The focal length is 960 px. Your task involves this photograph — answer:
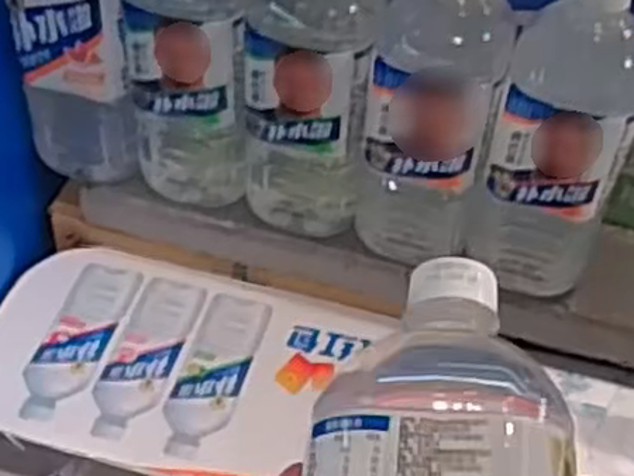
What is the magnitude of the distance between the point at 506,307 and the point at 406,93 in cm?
19.7

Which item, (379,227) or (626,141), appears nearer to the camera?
(626,141)

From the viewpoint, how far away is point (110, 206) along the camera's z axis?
28.21 inches

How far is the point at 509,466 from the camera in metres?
0.25

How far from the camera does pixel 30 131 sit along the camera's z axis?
2.311 feet

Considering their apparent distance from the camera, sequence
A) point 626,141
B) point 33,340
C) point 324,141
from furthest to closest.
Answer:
point 33,340
point 324,141
point 626,141

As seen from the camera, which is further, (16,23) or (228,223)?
(228,223)

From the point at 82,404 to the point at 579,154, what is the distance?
369 mm

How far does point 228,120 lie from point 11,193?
18.7cm

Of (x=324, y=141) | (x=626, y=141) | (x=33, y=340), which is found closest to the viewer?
(x=626, y=141)

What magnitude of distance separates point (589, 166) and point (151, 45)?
0.918 ft

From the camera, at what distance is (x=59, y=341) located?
2.281 feet

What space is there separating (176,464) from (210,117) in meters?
0.23

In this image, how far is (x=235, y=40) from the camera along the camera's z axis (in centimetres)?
59.5

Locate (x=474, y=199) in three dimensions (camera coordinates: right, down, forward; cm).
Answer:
(10.2, -2.5, 61.9)

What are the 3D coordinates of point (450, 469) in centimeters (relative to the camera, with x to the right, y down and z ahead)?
(3.6, 6.2, 25.6)

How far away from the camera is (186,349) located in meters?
0.69

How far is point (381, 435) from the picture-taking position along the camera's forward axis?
10.41 inches

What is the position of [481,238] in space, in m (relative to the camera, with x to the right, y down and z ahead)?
(0.110, 0.001, 0.639)

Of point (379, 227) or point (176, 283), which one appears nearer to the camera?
point (379, 227)

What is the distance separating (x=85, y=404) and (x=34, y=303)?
102 millimetres

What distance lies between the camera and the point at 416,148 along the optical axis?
0.59 m

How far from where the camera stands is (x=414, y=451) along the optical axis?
0.26 meters
